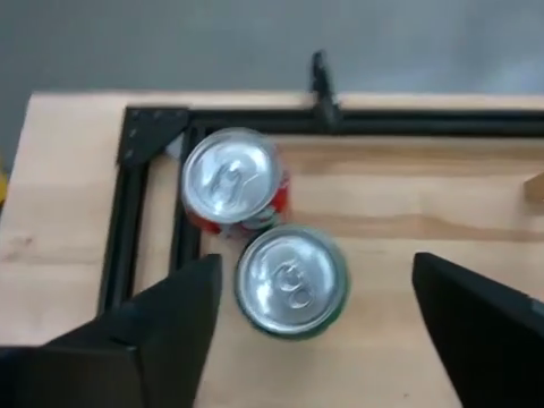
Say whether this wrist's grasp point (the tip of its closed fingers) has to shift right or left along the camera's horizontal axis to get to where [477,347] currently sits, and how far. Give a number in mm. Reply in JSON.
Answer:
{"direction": "right", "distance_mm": 29}

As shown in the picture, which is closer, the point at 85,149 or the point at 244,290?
the point at 244,290

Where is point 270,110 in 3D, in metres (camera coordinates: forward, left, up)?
(0.341, 0.001, 0.086)

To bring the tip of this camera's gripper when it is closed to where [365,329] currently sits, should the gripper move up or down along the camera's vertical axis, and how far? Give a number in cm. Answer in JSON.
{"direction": "down", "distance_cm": 8.3}

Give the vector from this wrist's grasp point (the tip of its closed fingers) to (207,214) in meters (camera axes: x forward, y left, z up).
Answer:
(0.099, 0.051, 0.014)

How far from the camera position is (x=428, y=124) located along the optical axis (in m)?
0.325

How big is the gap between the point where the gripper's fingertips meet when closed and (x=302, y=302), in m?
0.090

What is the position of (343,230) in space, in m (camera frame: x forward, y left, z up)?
(0.319, -0.063, -0.023)

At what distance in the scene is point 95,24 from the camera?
4.858 feet

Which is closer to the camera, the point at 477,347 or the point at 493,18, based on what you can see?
the point at 477,347

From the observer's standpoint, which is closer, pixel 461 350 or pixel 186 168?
pixel 461 350

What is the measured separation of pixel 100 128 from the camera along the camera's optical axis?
1.194 ft

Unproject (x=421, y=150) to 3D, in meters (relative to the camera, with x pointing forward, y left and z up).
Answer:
(0.332, -0.137, 0.050)

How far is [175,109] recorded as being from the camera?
339 millimetres

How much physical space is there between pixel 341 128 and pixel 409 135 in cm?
6.5

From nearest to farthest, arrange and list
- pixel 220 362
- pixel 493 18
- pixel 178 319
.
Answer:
pixel 178 319 → pixel 220 362 → pixel 493 18

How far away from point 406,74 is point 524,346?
1.420 metres

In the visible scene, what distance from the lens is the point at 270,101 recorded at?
346 mm

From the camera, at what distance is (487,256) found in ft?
0.993

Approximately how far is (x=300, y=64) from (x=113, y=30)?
0.754 m

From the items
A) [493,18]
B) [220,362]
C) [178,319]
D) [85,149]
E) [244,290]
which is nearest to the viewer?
[178,319]

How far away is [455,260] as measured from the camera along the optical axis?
304 mm

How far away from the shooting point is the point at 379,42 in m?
1.360

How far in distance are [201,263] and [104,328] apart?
0.116 feet

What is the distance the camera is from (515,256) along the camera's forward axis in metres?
0.301

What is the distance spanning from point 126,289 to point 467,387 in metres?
0.284

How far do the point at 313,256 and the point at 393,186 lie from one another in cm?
15.9
